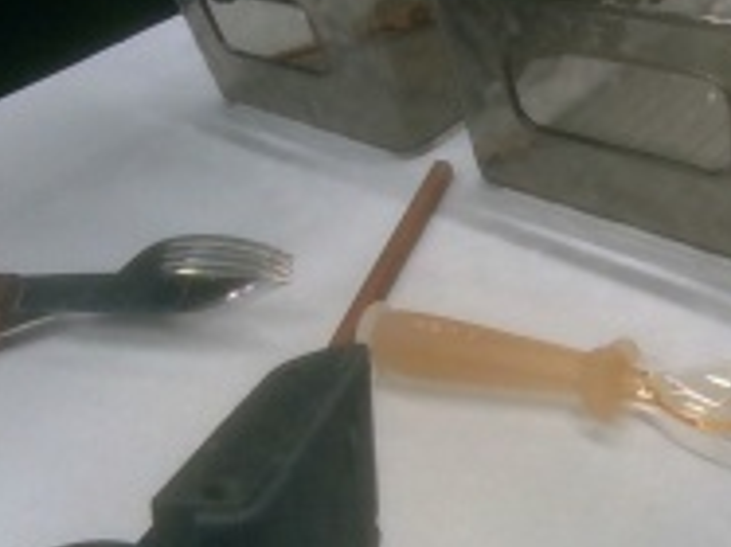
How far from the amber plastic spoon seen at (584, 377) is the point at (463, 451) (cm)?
3.8
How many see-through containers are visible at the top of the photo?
There are two see-through containers.
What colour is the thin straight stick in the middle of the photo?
The thin stick is brown.
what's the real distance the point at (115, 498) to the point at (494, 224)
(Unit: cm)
14.8
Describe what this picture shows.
A slightly blurry view of a white surface with a fork on the left, a thin stick in the middle, a translucent amber utensil on the right, see-through containers at the back and a dark gripper part at the bottom.
